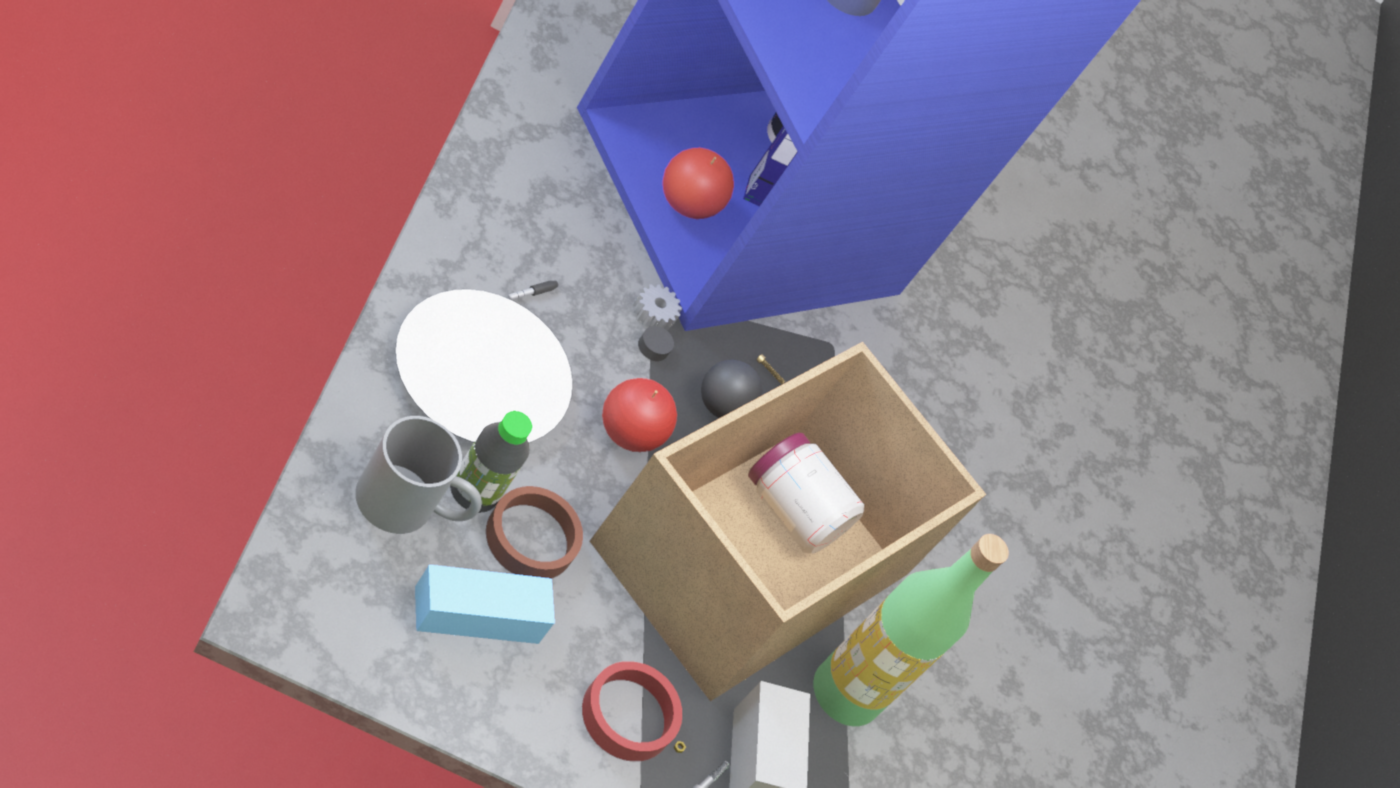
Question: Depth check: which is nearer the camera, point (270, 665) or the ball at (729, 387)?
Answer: point (270, 665)

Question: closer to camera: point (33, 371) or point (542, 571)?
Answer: point (542, 571)

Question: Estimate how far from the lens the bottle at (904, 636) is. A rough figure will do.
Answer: 7 ft

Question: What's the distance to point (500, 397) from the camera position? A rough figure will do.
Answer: 8 ft

